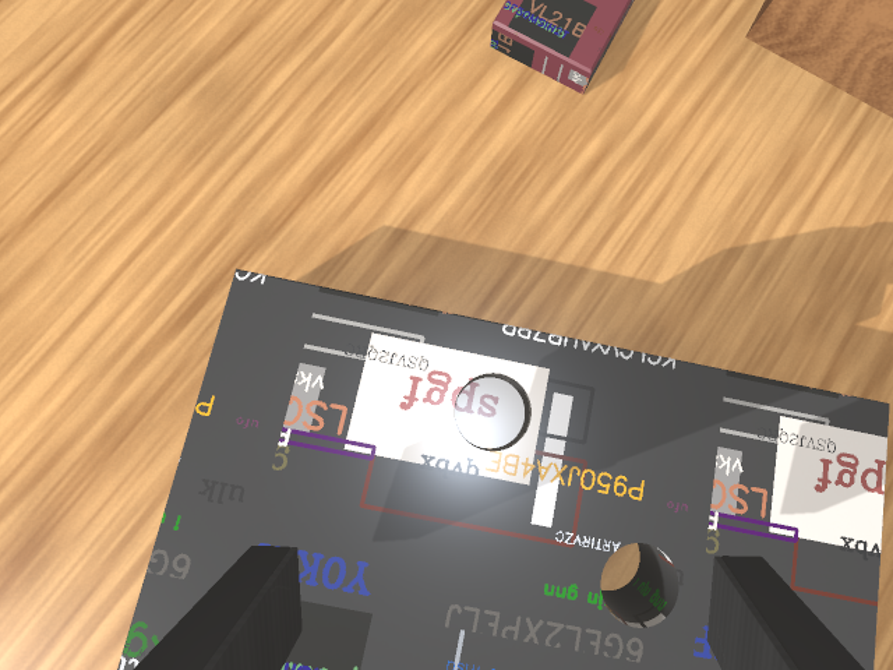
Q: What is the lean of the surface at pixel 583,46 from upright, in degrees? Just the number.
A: 90
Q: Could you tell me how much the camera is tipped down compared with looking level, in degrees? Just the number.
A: 80
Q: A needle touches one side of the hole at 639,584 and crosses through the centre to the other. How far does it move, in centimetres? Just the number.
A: 2
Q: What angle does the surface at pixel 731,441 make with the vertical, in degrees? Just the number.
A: 90
